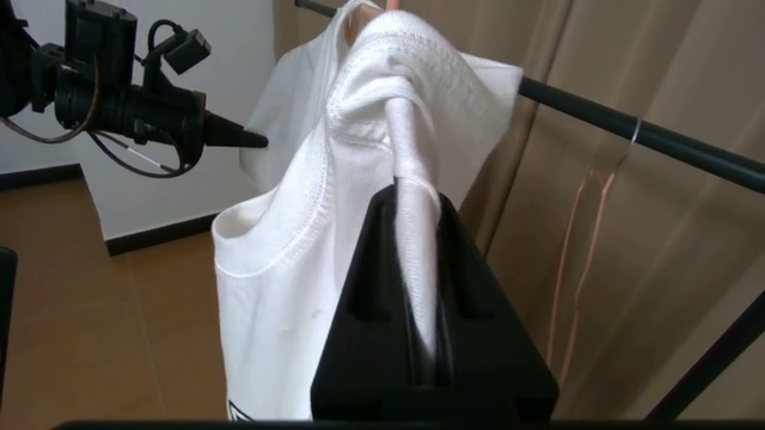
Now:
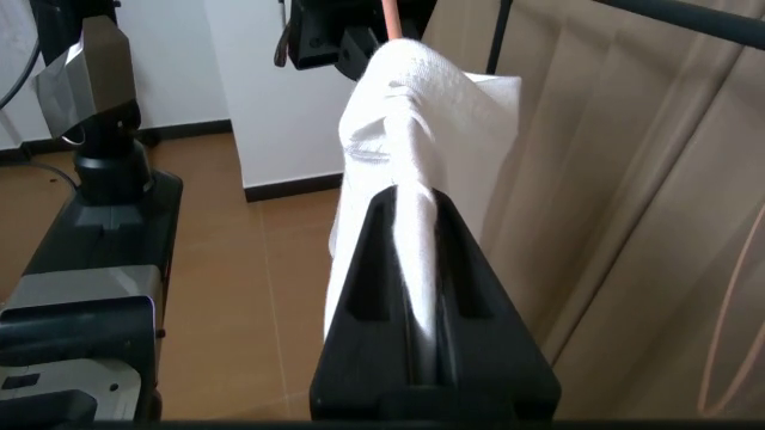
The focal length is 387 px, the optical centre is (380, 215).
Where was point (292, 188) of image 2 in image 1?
[164, 234]
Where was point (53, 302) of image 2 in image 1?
out of view
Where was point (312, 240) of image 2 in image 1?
[193, 289]
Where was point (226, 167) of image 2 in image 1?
[79, 219]
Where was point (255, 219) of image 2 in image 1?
[122, 274]
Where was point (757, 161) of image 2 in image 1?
[565, 180]
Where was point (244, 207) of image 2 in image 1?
[107, 262]
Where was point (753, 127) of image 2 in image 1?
[559, 153]
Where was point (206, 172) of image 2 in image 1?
[52, 227]
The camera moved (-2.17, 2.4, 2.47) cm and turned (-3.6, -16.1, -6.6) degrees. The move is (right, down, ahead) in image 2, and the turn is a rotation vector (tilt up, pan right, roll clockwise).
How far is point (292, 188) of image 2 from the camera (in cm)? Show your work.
In image 1: (164, 234)
Lens distortion: small
With the camera's turn undone = (164, 234) rotated by (3.6, 16.1, 6.6) degrees = (291, 192)
Parallax in y = 192 - 188 = 4 px, too small to triangulate
Depth ≈ 194.7 cm
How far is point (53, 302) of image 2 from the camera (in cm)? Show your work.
In image 1: out of view, so can't triangulate
Depth ≈ 41.2 cm
